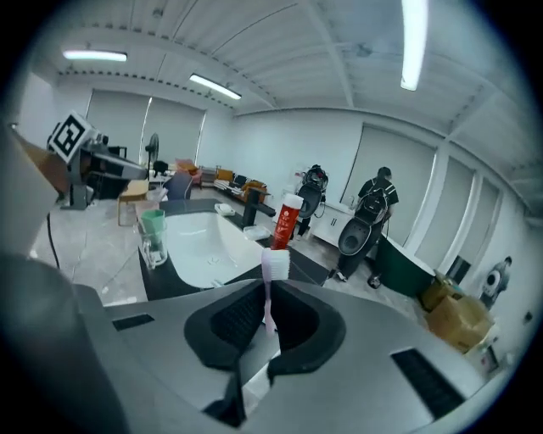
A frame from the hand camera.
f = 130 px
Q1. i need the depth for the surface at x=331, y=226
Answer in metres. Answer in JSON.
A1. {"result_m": 2.08}

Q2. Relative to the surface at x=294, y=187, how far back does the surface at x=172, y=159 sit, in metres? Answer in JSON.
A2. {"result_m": 0.80}

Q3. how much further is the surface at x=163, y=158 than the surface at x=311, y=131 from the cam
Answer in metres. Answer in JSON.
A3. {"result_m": 0.42}

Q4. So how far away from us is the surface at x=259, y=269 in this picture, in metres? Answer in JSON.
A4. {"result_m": 0.35}

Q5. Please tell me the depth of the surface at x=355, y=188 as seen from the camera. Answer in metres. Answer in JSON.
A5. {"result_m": 2.23}

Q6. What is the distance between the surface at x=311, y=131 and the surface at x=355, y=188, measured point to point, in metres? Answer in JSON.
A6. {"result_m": 1.58}

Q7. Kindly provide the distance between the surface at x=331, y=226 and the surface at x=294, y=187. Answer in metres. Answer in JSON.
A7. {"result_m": 0.97}

